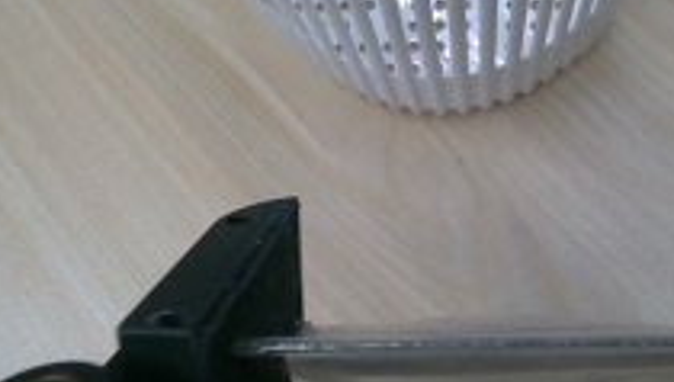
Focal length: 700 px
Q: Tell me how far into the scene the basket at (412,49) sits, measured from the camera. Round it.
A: 19 cm.
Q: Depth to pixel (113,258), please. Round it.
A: 24 cm.
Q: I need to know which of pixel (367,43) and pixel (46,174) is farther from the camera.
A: Pixel (46,174).
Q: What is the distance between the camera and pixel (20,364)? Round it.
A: 24 cm.
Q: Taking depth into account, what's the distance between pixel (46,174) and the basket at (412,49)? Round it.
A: 14 cm.
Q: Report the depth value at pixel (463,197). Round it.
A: 22 cm.
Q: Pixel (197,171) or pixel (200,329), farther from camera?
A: Pixel (197,171).
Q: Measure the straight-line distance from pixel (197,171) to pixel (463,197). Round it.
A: 9 cm.
